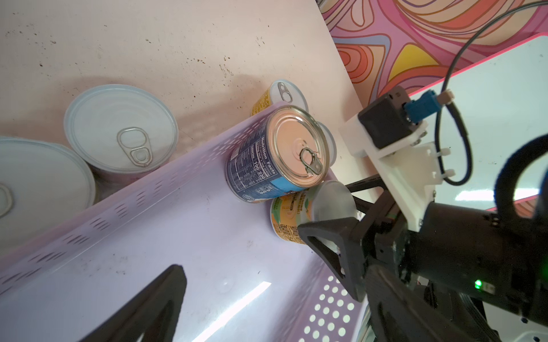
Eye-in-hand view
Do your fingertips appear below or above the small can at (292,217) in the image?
The fingertips appear below the small can at (292,217) in the image.
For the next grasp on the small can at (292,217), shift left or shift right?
Hmm, right.
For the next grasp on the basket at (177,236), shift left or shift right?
Hmm, left.
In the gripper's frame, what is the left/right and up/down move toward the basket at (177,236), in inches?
Go 4in to the left and 3in down.
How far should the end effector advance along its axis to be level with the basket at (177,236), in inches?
Roughly 4in ahead of the tips.
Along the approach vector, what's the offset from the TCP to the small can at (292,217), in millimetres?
It's 118mm.
